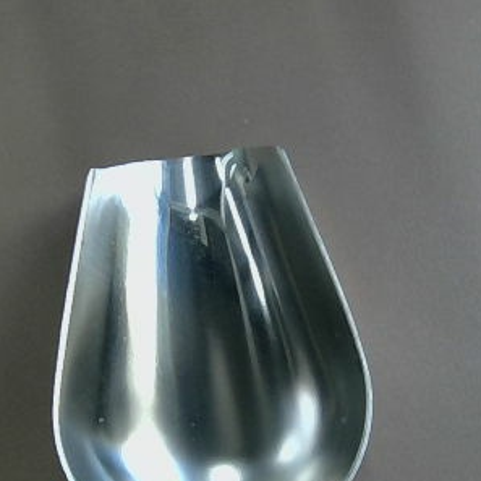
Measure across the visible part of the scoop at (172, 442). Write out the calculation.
Actual size ≈ 9.3 cm
Edge pixels: (57, 442), (365, 442)
Apparent size = 365 - 57 = 308 px
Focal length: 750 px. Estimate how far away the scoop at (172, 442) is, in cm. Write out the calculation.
Distance = focal length · actual size / apparent size = 750 · 9.3 / 308 = 22.6 cm
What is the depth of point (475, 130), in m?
0.28
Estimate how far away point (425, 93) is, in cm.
28.0
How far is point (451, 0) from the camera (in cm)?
28.5
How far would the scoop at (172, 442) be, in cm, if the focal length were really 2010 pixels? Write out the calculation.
Distance = focal length · actual size / apparent size = 2010 · 9.3 / 308 = 60.7 cm
